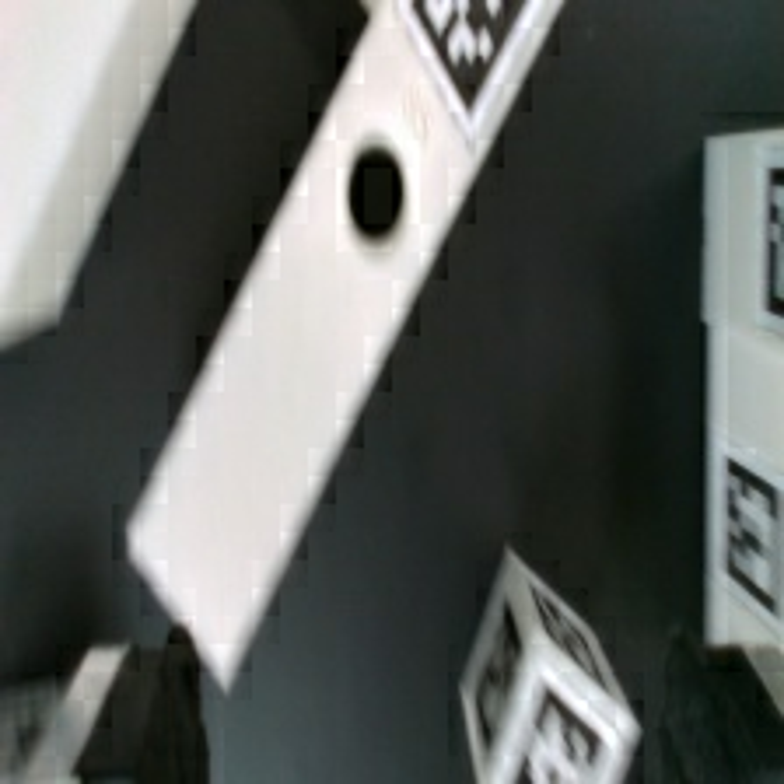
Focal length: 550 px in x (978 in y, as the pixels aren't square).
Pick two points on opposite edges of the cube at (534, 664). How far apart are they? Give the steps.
Real size ≈ 4.4 cm
Edge pixels: (467, 664), (607, 664)
Size in the image = 607 - 467 = 140 px
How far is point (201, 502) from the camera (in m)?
0.143
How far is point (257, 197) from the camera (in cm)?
16.4
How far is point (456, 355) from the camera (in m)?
0.171
